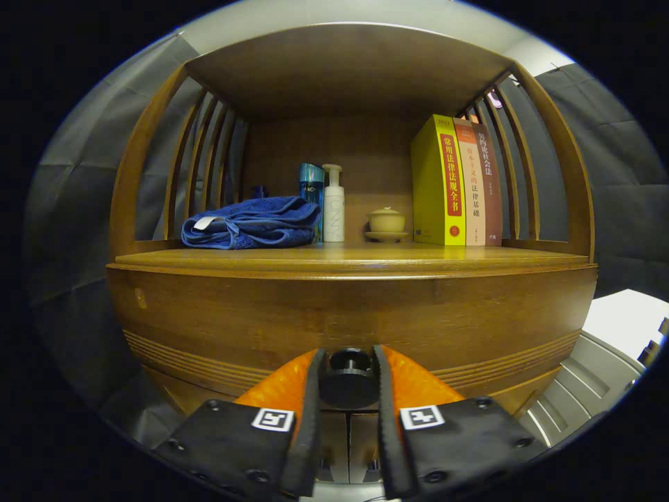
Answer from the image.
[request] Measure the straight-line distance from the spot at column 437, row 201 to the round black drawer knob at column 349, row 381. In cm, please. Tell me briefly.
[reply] About 37.1 cm apart.
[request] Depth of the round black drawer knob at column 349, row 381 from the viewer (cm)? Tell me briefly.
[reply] Looks like 10.5 cm.
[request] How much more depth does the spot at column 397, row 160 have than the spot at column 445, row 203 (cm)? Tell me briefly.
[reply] Close to 17.4 cm.
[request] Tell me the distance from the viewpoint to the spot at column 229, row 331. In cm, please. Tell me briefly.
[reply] About 15.4 cm.
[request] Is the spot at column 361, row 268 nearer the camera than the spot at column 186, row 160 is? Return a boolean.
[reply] True
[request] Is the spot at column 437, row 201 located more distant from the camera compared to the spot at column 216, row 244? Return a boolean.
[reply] True
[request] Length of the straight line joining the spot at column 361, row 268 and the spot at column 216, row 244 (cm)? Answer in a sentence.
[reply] It's about 23.9 cm.
